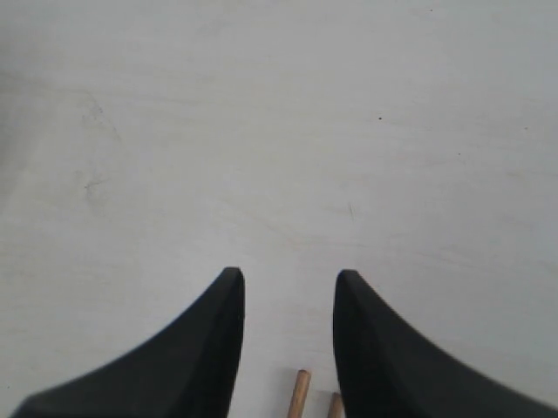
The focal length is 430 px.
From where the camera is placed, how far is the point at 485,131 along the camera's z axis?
0.29 metres

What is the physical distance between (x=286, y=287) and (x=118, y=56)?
0.721ft

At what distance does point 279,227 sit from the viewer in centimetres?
27.3

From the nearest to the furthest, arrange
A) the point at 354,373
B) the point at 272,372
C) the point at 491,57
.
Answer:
1. the point at 354,373
2. the point at 272,372
3. the point at 491,57

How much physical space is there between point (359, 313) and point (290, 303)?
17.1 cm

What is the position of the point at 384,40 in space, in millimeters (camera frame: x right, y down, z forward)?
(78, -112, 319)

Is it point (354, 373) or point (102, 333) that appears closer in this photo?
point (354, 373)

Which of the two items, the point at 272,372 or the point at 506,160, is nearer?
the point at 272,372

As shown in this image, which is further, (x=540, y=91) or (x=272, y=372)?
(x=540, y=91)

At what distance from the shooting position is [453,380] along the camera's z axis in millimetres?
66

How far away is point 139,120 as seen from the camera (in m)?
0.31

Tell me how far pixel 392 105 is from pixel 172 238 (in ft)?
0.57

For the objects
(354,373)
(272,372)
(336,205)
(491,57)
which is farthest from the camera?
(491,57)

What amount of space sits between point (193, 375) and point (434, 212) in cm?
23.3

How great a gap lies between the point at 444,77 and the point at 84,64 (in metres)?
0.27

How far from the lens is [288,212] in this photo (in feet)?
0.91

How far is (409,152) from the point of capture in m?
0.28

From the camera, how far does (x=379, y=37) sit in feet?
1.05

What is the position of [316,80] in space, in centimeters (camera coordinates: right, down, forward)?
(2.8, -8.0, 31.1)

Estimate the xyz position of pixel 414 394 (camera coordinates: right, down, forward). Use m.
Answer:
(0.019, 0.028, 0.061)

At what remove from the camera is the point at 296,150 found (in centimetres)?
29.2

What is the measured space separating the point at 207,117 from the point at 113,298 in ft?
0.44

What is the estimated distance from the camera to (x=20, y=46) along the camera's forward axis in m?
0.34
